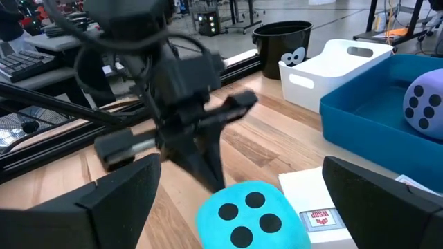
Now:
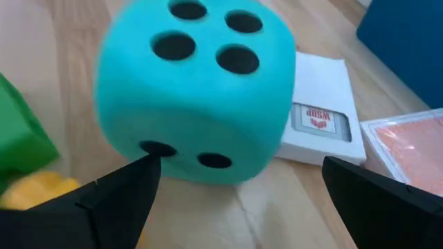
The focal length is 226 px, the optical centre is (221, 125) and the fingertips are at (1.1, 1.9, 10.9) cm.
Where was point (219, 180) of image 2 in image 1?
out of view
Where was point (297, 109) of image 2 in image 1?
[305, 216]
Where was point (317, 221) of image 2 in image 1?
out of view
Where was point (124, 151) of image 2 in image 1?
out of view
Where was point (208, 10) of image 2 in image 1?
[235, 204]
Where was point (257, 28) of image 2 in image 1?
[263, 199]
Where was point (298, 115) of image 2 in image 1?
[307, 220]
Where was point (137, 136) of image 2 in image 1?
out of view
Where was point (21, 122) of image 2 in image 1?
out of view
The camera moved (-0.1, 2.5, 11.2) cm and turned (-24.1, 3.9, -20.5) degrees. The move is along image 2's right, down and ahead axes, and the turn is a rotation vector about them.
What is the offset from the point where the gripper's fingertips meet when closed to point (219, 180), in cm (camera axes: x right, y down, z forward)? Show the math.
Same point in image 1: out of view, so can't triangulate
Depth ≈ 12.9 cm
Right of the camera = (x - centre x) × depth / focal length = (219 - 221) × 12.9 / 226 = -0.1 cm
Down from the camera = (y - centre y) × depth / focal length = (180 - 125) × 12.9 / 226 = 3.1 cm
Offset = (right, down, depth) - fingertips = (-0.1, 3.1, 12.9) - (1.1, 1.9, 10.9) = (-1.2, 1.2, 2.0) cm
Would closing now pinch that exact spot? no
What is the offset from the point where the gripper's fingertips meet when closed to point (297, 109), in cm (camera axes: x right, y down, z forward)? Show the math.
Same point in image 1: (305, 216)
Lens distortion: small
With the camera's turn undone = (305, 216) rotated by (24.1, -3.9, 20.5) degrees = (264, 136)
Disparity in x = 264 - 297 = -33 px
Pixels from centre = 264 - 221 = 43 px
Depth = (focal length × move right - pixels from centre × move ahead) / disparity = (226 × (-0.1) - 43 × 11.2) / (-33) = (-22.6 - 481.6) / (-33) = -504.2 / (-33) = 15.3 cm
Right of the camera = (x - centre x) × depth / focal length = (297 - 221) × 15.3 / 226 = 5.1 cm
Down from the camera = (y - centre y) × depth / focal length = (109 - 125) × 15.3 / 226 = -1.1 cm
Offset = (right, down, depth) - fingertips = (5.1, -1.1, 15.3) - (1.1, 1.9, 10.9) = (4.0, -3.0, 4.4) cm
Would closing now pinch that exact spot? no
